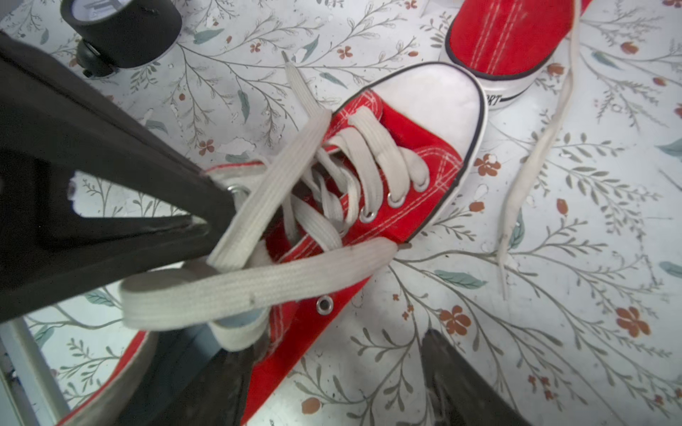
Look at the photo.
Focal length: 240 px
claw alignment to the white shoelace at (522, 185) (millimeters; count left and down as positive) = [-116, -32]
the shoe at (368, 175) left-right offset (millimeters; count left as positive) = -13
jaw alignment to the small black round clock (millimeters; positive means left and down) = [191, -125]
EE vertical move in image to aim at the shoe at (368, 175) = up
